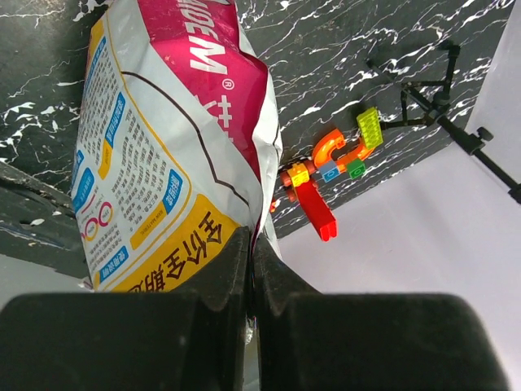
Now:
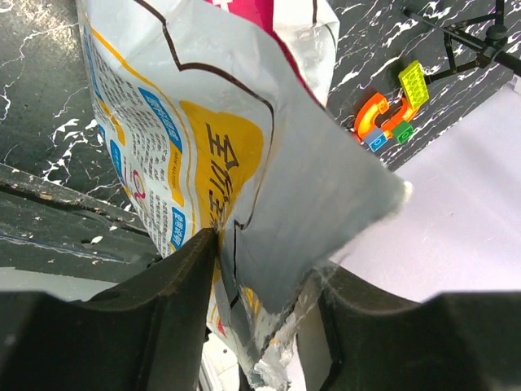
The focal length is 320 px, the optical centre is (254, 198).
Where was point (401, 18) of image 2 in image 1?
[364, 67]
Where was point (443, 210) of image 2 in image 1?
[383, 246]
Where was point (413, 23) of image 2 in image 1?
[375, 74]
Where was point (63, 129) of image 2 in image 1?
[16, 110]
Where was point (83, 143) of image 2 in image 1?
[36, 127]
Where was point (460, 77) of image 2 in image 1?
[414, 128]
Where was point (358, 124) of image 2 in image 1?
[315, 154]
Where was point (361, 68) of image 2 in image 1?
[323, 105]
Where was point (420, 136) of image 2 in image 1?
[374, 174]
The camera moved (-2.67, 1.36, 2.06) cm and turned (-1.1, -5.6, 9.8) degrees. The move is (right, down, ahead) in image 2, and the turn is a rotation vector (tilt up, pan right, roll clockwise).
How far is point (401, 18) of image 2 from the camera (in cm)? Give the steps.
Same point in image 1: (364, 67)
Lens distortion: small
Without the rotation = (364, 67) rotated by (1.1, 5.6, -9.8) degrees = (375, 34)
Disparity in x = 375 - 401 = -26 px
Pixels from centre = 375 - 254 = 121 px
Depth = (focal length · move right - pixels from centre · move ahead) / disparity = (320 · (-2.67) - 121 · 2.06) / (-26) = (-854.4 - 249.26) / (-26) = -1103.66 / (-26) = 42.4 cm
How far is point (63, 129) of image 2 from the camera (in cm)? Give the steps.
Same point in image 1: (16, 110)
Lens distortion: small
Without the rotation = (16, 110) rotated by (1.1, 5.6, -9.8) degrees = (50, 146)
Disparity in y = 146 - 129 = 17 px
Pixels from centre = 146 - 198 = -52 px
Depth = (focal length · move down - pixels from centre · move ahead) / disparity = (320 · 1.36 - (-52) · 2.06) / 17 = (435.2 - (-107.12)) / 17 = 542.32 / 17 = 31.9 cm
